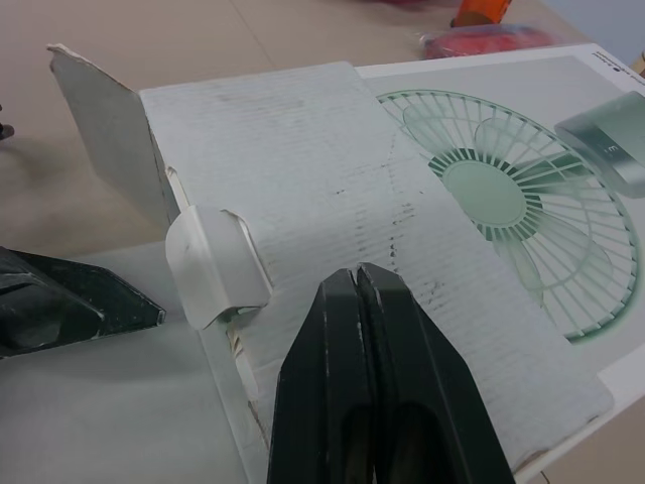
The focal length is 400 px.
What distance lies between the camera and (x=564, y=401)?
3.60 inches

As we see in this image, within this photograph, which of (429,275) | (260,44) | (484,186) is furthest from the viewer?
(260,44)

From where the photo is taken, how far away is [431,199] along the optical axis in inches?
4.82

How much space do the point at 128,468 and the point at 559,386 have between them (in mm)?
136

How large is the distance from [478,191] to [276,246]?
7.0 cm

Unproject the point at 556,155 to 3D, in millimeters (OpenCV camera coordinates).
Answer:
(86, -34, 148)

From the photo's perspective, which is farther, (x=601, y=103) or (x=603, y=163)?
(x=601, y=103)

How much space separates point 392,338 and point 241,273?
0.043m

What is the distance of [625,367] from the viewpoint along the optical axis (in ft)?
0.333

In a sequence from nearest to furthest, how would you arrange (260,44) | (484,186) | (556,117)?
(484,186)
(556,117)
(260,44)

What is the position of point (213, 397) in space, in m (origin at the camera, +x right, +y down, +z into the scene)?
(-0.043, 0.057, 0.149)

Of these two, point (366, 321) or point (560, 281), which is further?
point (560, 281)

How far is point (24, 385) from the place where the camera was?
0.461ft

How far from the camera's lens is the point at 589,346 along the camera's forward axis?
10.3cm

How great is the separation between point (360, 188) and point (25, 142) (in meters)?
0.202

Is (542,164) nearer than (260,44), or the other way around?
(542,164)

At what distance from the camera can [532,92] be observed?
0.570 ft

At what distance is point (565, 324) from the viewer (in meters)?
0.105

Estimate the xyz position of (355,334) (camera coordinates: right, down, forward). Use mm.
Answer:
(5, 16, 71)

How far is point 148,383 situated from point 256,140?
9.8cm

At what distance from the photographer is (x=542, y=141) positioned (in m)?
0.152

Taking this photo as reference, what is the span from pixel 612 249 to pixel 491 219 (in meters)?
0.039

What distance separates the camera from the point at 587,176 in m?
0.144
